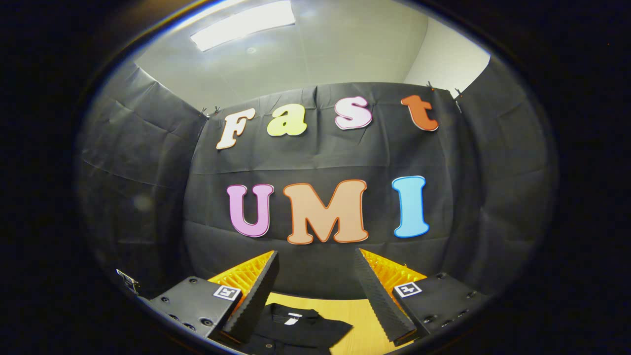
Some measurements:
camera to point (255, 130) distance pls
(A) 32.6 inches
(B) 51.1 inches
A

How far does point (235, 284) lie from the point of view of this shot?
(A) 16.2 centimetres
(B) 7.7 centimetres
B

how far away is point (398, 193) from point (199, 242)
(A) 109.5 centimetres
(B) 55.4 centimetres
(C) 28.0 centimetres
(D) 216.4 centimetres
A

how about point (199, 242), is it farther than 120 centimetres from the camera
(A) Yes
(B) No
B

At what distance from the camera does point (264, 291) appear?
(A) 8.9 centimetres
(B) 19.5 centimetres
A

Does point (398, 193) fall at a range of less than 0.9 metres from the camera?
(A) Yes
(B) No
A

